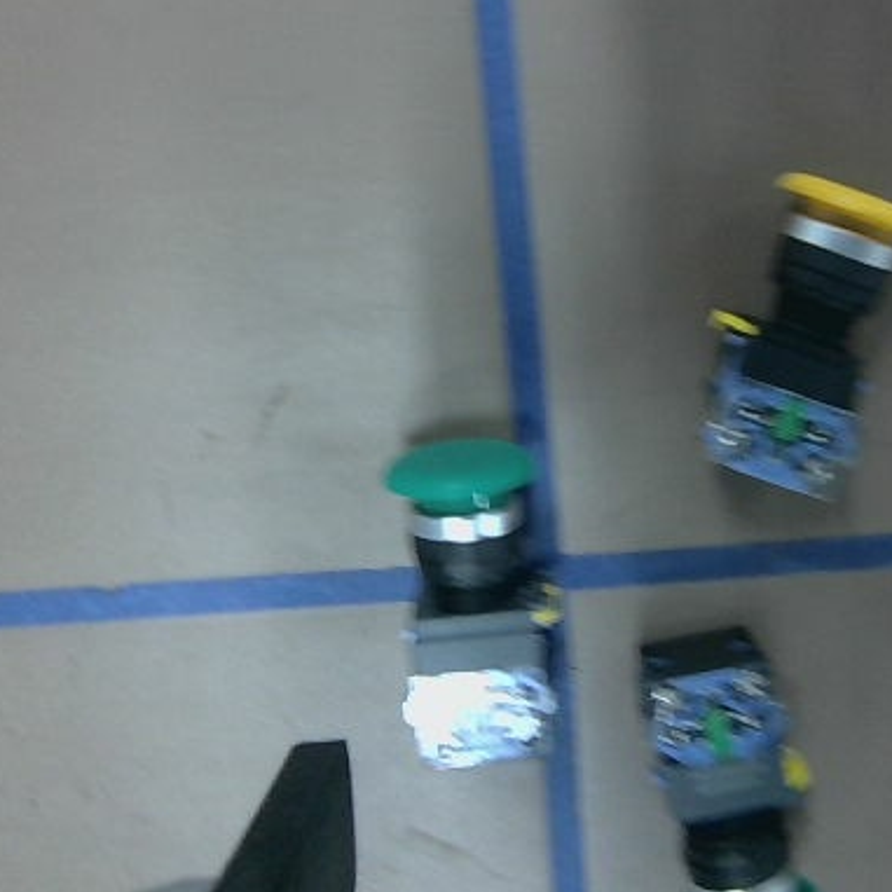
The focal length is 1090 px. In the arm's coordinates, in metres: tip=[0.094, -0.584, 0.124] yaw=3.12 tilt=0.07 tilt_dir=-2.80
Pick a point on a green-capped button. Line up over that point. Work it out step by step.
Green-capped button: pixel (467, 474)
Spot straight below the gripper: (606, 532)
Gap right in the image ≈ -0.037 m
Gap up in the image ≈ 0.023 m
Image right, in the arm's axes = (cos(yaw), sin(yaw)) = (cos(3.12), sin(3.12)) = (-1.000, 0.022)
Image up, in the arm's axes = (-sin(yaw), cos(yaw)) = (-0.022, -1.000)
Move = gap right × image right + gap up × image up = -0.037 × (-1.000, 0.022) + 0.023 × (-0.022, -1.000) = (0.036, -0.024) m
Target = tip + move = (0.094, -0.584) + (0.036, -0.024) = (0.130, -0.608) m
Length of the move = √(0.036² + (-0.024)²) = 0.043 m
Already lined up (within 0.02 m)? 0.043 ≥ 0.02, so no
